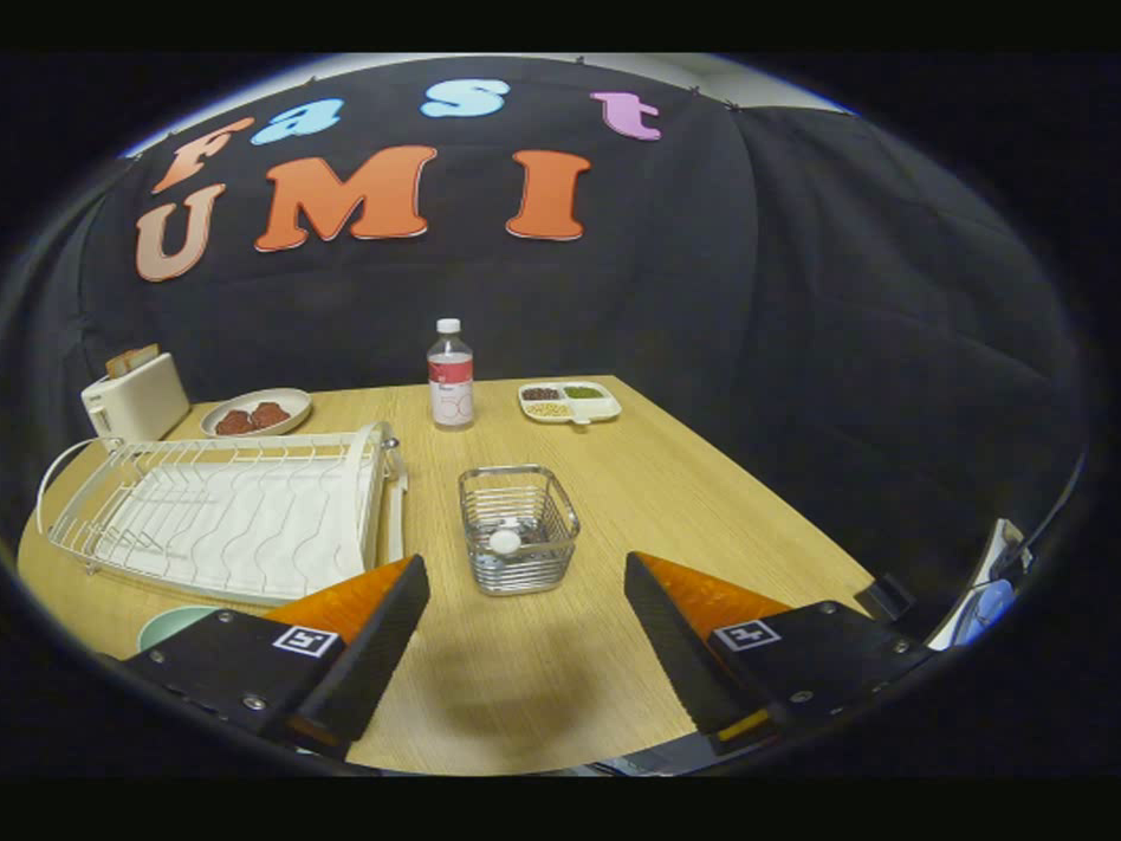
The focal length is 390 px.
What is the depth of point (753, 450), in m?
0.814
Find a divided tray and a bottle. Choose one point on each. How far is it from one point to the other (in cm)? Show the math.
Divided tray: pixel (569, 401), depth ≈ 60.6 cm
Bottle: pixel (451, 374), depth ≈ 48.3 cm
Difference in the image plane ≈ 17.0 cm
Depth difference = 60.6 - 48.3 = 12.3 cm
Total distance = sqrt(difference in the image plane^2 + depth difference^2) = sqrt(17.0^2 + 12.3^2) = 21.0 cm
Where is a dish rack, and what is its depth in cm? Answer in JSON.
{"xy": [219, 509], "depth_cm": 32.9}
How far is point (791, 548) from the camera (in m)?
0.295
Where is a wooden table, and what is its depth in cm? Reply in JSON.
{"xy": [750, 509], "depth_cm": 36.0}
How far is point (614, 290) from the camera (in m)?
0.724
